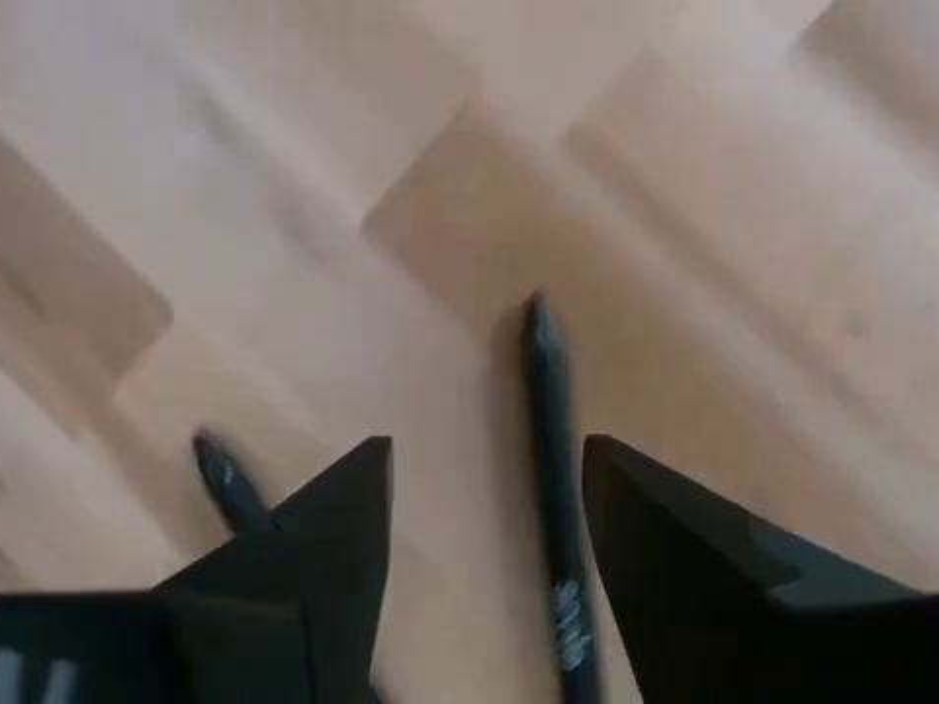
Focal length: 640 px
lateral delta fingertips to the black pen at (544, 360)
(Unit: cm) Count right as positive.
+1.5
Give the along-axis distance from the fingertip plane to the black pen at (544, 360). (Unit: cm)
3.9
